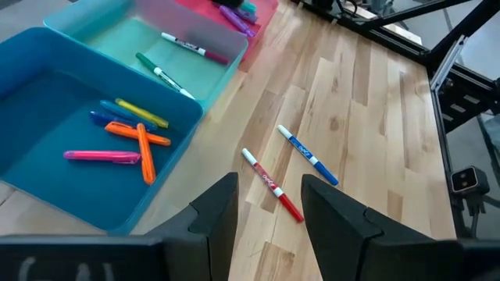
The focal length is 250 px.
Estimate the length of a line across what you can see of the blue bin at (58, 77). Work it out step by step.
True span: about 19.0 cm
Edges: (41, 199), (111, 60)
Span in pixels = sqrt((111 - 41)^2 + (199 - 60)^2) = 156 px
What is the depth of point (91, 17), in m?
0.418
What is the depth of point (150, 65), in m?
0.428
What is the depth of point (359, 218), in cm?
6.8
